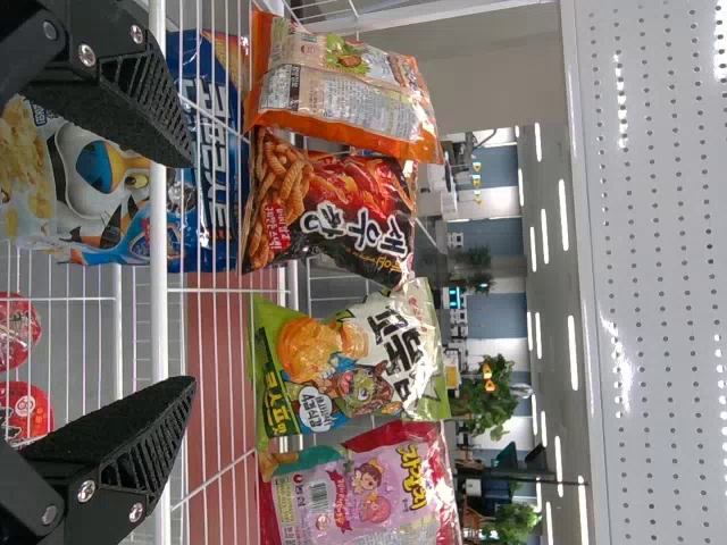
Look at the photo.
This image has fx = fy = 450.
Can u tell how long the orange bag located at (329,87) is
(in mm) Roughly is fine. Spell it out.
two hundred six millimetres
